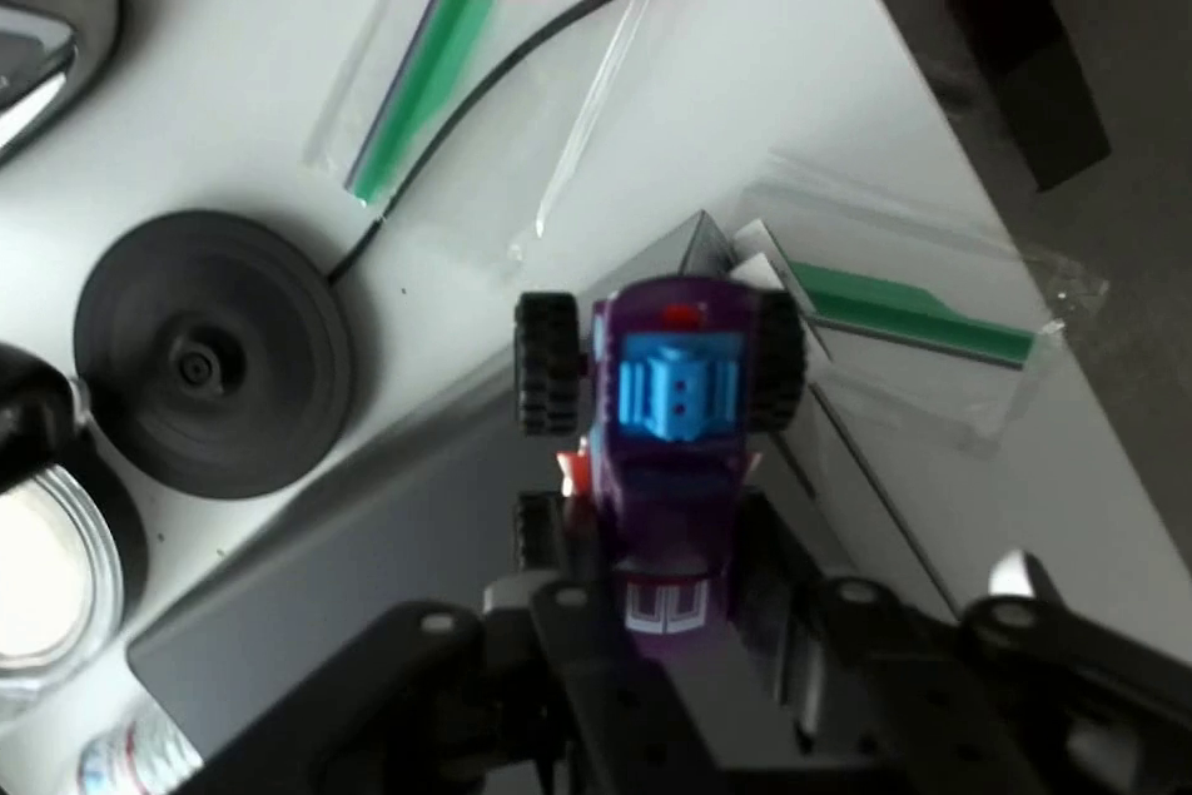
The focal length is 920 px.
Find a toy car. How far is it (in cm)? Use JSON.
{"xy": [695, 358], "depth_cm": 13.6}
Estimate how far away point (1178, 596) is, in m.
0.446
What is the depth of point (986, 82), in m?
1.067
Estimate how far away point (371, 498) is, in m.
0.259
